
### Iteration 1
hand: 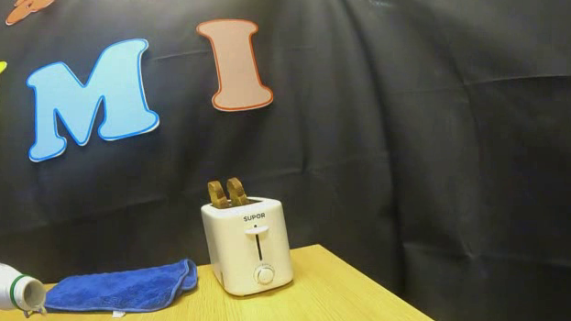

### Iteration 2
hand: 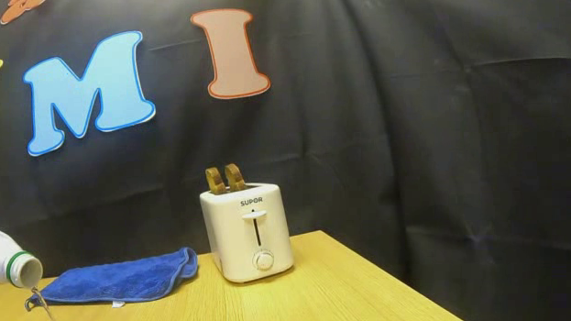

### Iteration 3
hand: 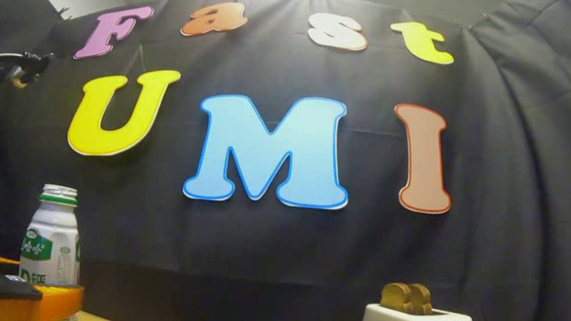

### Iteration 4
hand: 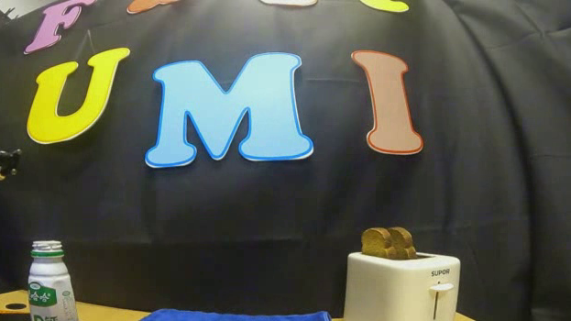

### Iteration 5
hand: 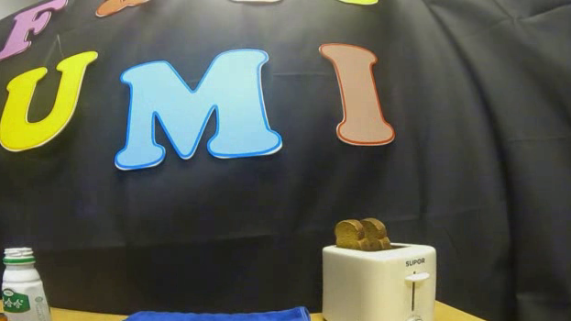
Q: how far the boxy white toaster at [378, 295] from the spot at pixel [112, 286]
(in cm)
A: around 57.7 cm
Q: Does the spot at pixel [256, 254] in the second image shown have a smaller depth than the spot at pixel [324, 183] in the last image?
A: yep
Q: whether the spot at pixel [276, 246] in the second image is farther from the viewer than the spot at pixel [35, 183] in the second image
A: nope
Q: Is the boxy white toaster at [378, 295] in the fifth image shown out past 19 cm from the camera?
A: yep
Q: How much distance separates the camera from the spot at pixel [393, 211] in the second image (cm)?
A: around 63.9 cm
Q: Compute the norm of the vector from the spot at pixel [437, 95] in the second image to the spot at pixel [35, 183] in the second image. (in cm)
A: around 101.1 cm
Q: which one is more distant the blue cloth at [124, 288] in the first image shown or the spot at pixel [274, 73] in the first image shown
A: the spot at pixel [274, 73] in the first image shown
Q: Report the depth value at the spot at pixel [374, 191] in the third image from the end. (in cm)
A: around 68.6 cm
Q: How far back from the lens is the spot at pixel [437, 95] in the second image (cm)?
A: around 56.3 cm
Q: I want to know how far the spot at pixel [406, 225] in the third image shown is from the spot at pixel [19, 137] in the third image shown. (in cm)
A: around 120.1 cm
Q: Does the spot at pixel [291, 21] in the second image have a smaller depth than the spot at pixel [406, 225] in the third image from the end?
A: nope
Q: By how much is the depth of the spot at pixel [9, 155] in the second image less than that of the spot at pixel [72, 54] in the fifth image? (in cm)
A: 12.6 cm
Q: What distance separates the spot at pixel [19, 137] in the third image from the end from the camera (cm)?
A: around 67.5 cm
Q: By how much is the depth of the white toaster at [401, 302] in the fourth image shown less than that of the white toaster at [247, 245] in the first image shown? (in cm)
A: 11.0 cm
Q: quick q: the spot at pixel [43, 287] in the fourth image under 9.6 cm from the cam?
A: nope
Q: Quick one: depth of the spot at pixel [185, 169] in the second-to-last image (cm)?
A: around 64.0 cm
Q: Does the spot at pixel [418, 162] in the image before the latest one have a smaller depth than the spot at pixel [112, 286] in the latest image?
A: nope
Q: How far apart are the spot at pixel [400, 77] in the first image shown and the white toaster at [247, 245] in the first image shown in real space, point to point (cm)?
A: around 55.4 cm
